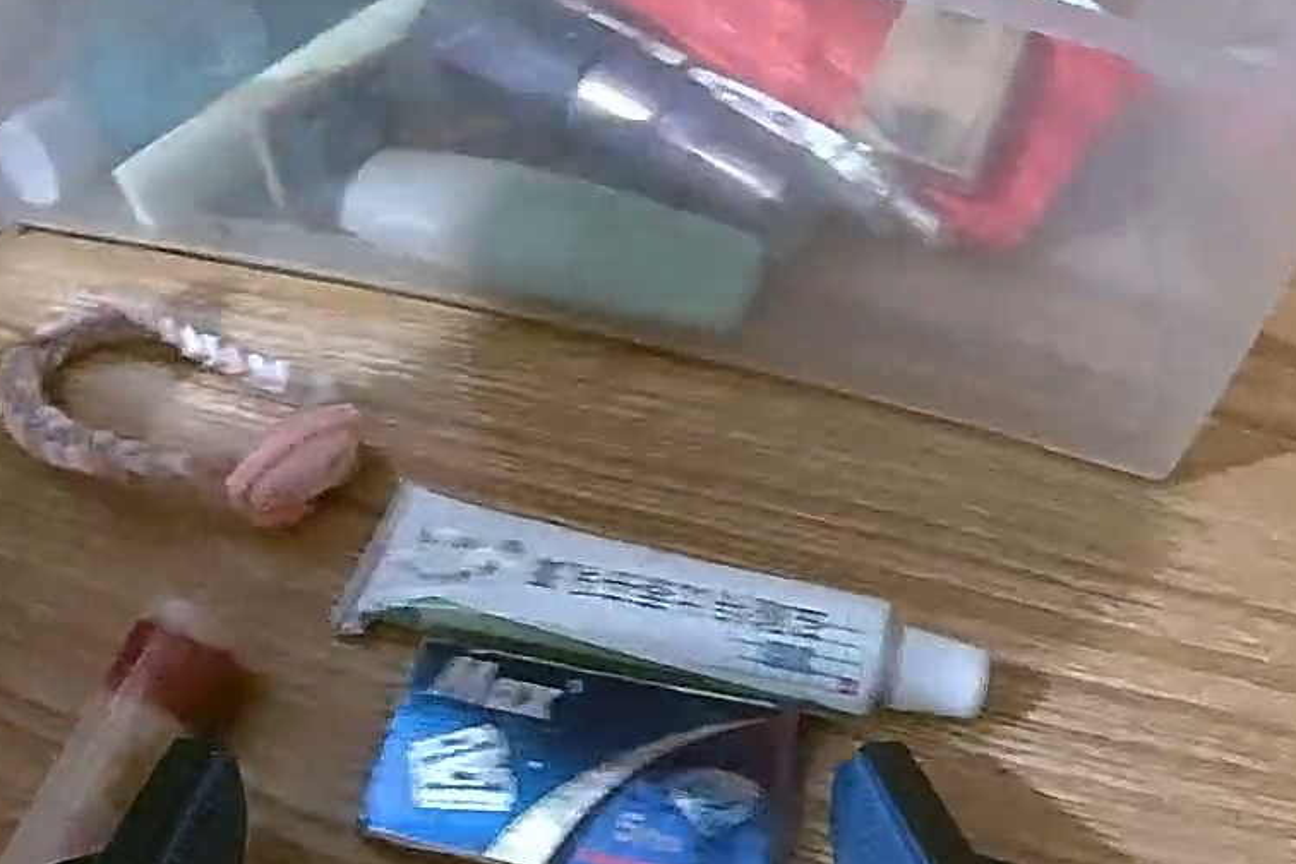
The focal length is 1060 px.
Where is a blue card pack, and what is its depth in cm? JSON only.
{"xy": [587, 792], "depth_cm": 11.8}
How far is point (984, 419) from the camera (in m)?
0.152
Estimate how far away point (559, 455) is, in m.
0.160
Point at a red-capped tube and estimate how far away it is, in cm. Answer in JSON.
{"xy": [141, 715], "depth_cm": 12.4}
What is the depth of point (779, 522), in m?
0.149
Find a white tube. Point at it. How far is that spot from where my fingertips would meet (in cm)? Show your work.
Where the fingertips would meet: at (540, 791), depth ≈ 12.9 cm
White tube: at (655, 621), depth ≈ 12.6 cm
Forward = object depth - fingertip depth = 12.6 - 12.9 = -0.3 cm
Right of the fingertips ≈ 1.4 cm
Down from the fingertips ≈ -2.2 cm
Total distance = √(forward² + right² + down²) = √((-0.3)² + 1.4² + (-2.2)²) = 2.6 cm
